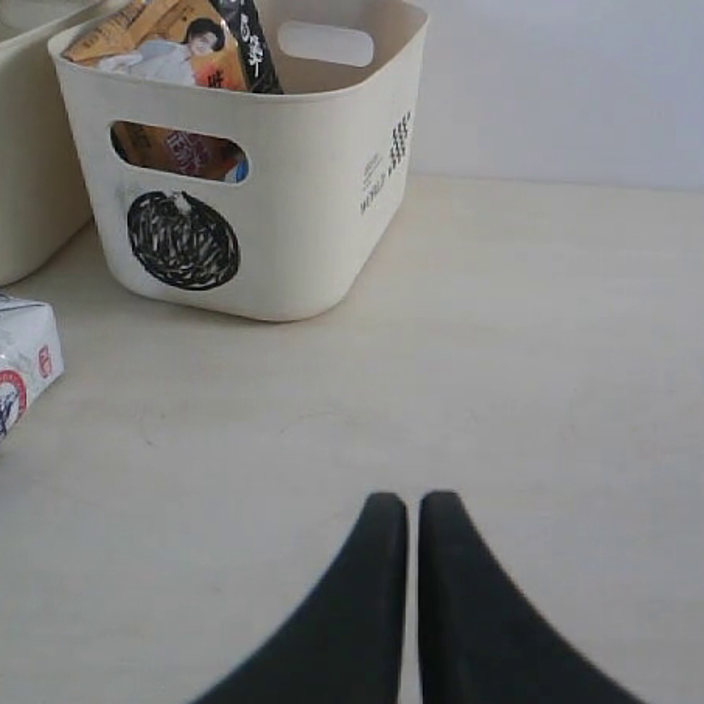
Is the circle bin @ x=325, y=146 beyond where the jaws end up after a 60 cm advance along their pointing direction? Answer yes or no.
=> No
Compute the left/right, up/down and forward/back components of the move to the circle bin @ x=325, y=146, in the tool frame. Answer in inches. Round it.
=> Move the gripper 2 in left, 1 in up and 12 in forward.
